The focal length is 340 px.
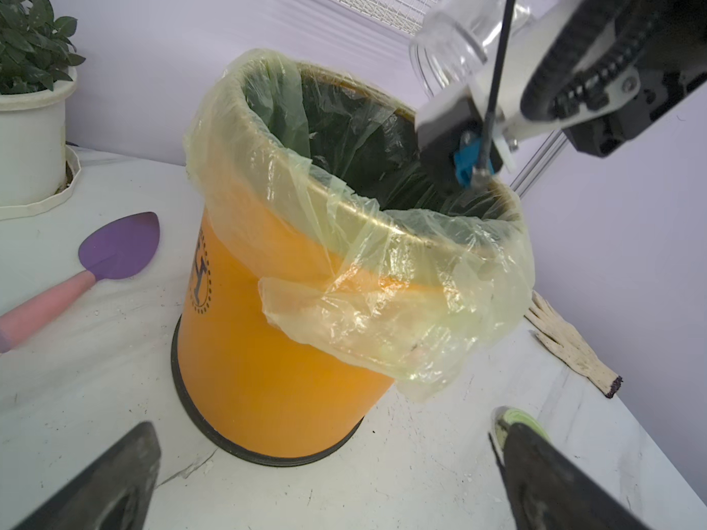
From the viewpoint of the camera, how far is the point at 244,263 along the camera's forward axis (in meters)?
0.198

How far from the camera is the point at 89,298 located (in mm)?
344

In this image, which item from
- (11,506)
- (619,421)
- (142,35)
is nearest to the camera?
(11,506)

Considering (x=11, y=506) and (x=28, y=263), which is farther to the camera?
(x=28, y=263)

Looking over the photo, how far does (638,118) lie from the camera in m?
0.175

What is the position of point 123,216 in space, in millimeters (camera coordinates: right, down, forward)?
(-299, -60, 430)

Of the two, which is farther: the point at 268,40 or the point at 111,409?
the point at 268,40

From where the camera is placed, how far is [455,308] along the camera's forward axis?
0.566ft

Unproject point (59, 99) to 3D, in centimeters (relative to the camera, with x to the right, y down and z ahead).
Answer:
(-29.5, -15.6, 32.3)

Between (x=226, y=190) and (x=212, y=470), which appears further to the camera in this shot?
(x=212, y=470)

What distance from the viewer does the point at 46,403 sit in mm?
275

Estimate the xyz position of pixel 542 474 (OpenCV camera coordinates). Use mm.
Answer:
(45, 47, 86)

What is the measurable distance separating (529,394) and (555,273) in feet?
1.168

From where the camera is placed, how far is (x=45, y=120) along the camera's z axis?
1.067 feet

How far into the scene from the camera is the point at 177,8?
0.433 meters

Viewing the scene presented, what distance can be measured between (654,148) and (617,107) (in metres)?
0.692

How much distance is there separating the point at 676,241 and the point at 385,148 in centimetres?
62.4

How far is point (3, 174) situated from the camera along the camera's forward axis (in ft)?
1.072

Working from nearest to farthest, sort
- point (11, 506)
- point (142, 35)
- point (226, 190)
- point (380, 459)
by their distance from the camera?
point (226, 190) → point (11, 506) → point (380, 459) → point (142, 35)

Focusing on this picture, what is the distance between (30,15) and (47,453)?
0.361m

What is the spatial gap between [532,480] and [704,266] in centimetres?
75.3

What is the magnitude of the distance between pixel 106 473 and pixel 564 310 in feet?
2.884

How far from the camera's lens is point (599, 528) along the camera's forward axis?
0.071m
